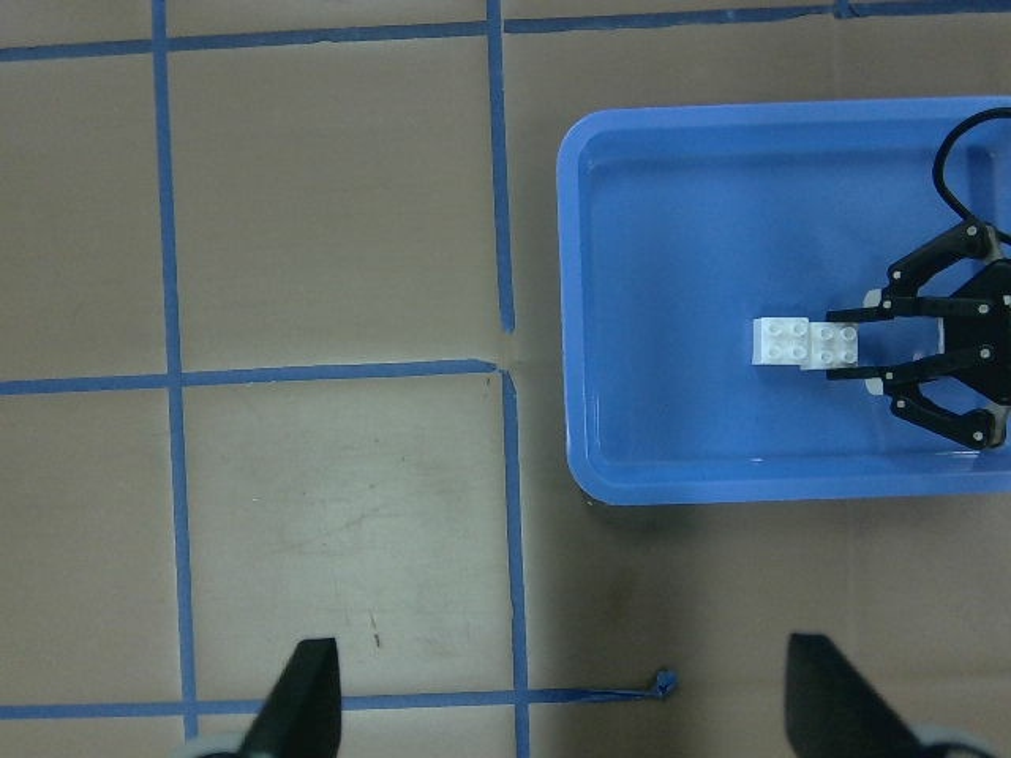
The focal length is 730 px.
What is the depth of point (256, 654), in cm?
53.2
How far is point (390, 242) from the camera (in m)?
0.526
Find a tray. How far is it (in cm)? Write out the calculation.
Pixel: (711, 220)
Endpoints: (781, 105), (794, 498)
Span in the image = √((794 - 781)² + (498 - 105)²) = 393 px
Physical span ≈ 26.3 cm
Depth = focal length · physical span / span in the image = 730 · 26.3 / 393 = 48.9 cm
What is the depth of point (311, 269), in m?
0.528
